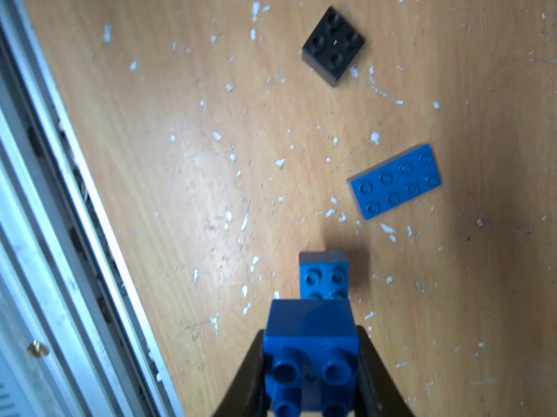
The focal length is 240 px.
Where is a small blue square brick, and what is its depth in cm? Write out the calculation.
Location: (310, 339)
Edges: (265, 359), (356, 359)
Size in pixels = 356 - 265 = 91 px
Physical size ~ 2.9 cm
Distance from the camera = focal length * physical size / size in pixels = 240 * 2.9 / 91 = 7.6 cm
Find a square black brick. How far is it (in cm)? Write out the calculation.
Location: (331, 47)
Edges: (312, 32), (352, 60)
Size in pixels = sqrt((352 - 312)**2 + (60 - 32)**2) = 49 px
Physical size ~ 3.1 cm
Distance from the camera = focal length * physical size / size in pixels = 240 * 3.1 / 49 = 15.2 cm
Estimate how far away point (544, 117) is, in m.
0.19
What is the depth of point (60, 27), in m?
0.17
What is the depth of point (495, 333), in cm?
22.8
